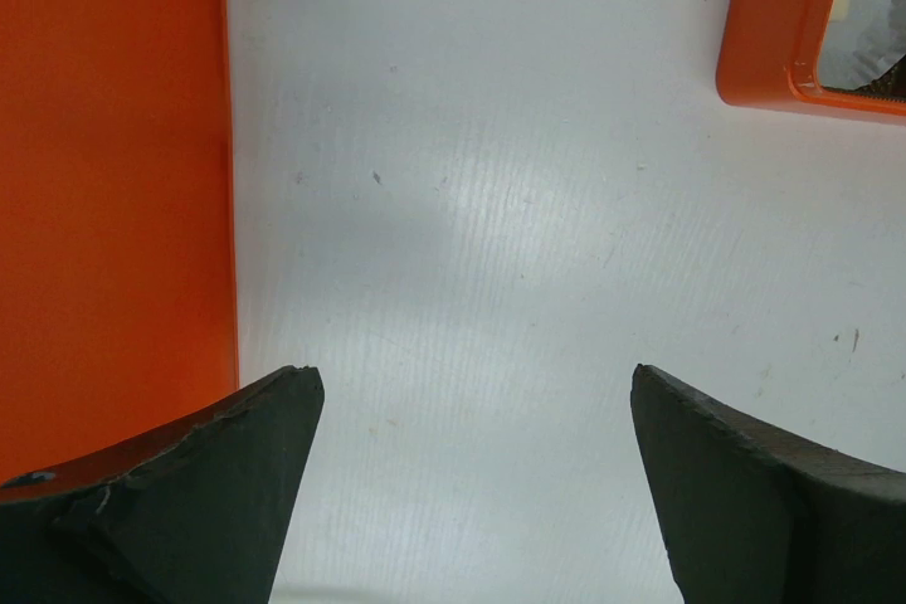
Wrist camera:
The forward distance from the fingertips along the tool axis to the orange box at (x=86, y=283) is 76 millimetres.
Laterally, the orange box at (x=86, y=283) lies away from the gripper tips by 169 millimetres left.
